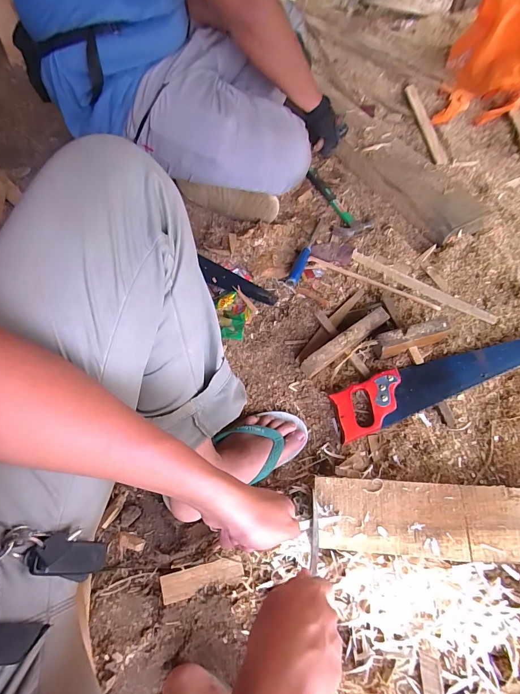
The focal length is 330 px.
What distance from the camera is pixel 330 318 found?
2.188 ft

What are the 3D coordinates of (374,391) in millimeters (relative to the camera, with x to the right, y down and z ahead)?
(202, 81, 578)

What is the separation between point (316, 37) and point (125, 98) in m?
0.814

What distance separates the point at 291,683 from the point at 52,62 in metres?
1.046

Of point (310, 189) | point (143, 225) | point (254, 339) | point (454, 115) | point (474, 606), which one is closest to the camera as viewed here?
point (143, 225)

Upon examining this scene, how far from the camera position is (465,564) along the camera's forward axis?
1.476 feet

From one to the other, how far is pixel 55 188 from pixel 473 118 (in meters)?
1.137

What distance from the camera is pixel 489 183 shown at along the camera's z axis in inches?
33.33

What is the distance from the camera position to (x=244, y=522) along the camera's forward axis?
0.989ft

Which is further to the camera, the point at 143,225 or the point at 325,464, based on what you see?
the point at 325,464

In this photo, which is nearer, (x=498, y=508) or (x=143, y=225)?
(x=143, y=225)

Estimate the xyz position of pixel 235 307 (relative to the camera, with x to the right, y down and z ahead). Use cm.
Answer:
(-5.4, -8.3, 72.7)

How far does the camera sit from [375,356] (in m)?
0.633

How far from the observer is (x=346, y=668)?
16.46 inches

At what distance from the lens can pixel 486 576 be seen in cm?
44.6

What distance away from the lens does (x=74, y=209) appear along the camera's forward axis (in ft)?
0.986

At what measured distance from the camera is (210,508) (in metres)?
0.299

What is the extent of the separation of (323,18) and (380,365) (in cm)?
142.7

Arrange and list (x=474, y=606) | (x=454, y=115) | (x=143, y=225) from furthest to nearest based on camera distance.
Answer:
(x=454, y=115) > (x=474, y=606) > (x=143, y=225)

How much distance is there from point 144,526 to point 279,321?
45.0 centimetres

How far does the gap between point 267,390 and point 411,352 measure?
0.278 metres

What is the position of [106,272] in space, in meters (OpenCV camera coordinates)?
(-0.134, -0.065, 0.295)
